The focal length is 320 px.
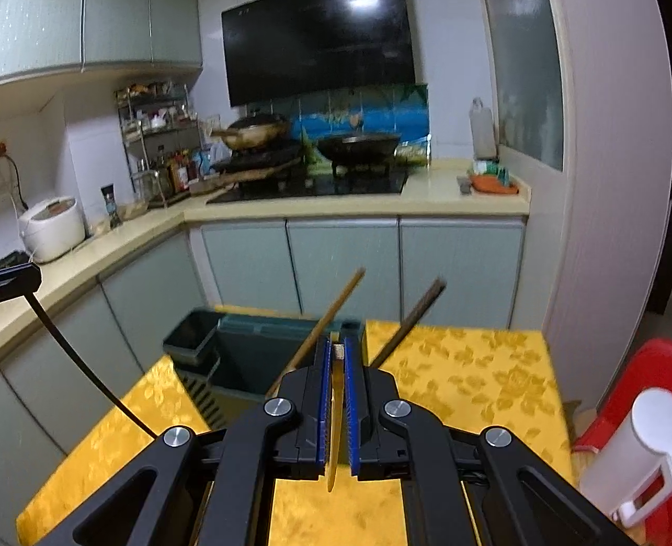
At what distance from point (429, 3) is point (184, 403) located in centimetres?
160.1

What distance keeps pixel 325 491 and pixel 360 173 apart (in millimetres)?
1129

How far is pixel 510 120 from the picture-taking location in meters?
0.949

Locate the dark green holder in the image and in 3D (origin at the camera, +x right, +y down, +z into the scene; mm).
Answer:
(236, 351), at (-107, 84, 329)

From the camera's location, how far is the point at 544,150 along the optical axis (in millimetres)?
654

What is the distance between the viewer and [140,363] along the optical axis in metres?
0.934

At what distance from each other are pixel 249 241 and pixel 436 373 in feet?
2.761

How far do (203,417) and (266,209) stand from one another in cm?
78.3

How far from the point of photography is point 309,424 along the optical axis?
7.6 cm

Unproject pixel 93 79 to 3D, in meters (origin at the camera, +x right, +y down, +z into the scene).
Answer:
(-1.006, -0.792, 0.859)

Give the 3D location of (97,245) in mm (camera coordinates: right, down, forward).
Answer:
(-850, -96, 916)

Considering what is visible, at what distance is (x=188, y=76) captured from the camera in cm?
135.6

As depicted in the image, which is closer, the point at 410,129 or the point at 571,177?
the point at 571,177

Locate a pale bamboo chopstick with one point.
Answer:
[333,429]

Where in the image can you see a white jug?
(649, 453)

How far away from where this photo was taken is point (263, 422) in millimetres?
72

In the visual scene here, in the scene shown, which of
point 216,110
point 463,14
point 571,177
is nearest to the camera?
point 571,177

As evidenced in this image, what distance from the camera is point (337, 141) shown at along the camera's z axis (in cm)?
98.5

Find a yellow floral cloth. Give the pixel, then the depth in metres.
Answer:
(461,369), 0.437 metres

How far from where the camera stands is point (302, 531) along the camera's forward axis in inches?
9.92

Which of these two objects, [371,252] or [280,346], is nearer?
[280,346]
